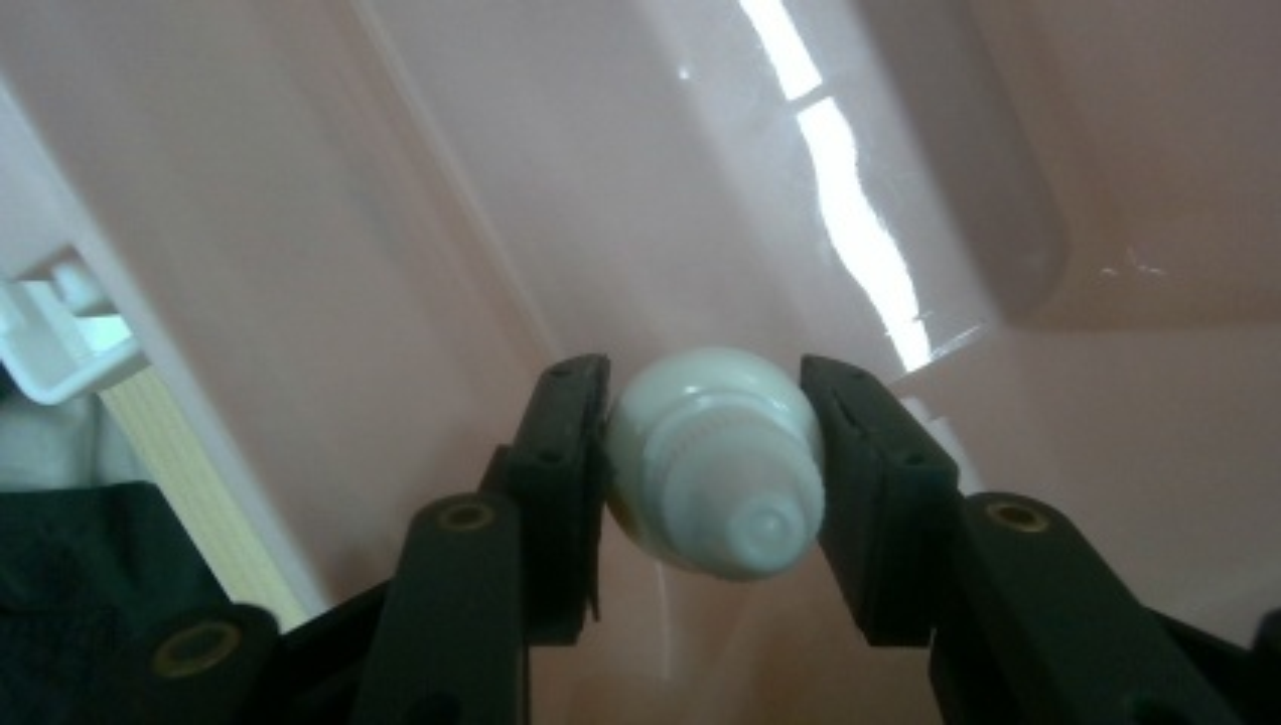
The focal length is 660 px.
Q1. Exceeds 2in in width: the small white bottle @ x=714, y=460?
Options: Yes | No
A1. No

